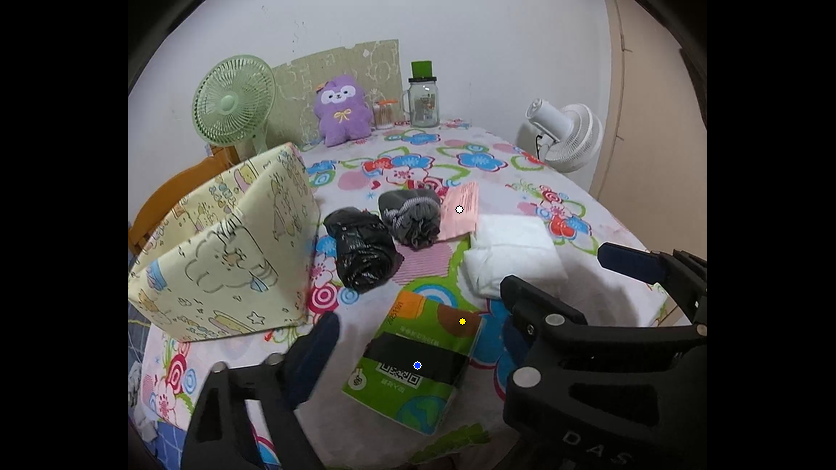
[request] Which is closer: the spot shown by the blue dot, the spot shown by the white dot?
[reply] spot shown by the blue dot
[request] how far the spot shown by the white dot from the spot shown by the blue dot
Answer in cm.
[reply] 15.0
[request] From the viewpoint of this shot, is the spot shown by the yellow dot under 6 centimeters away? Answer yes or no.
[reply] No
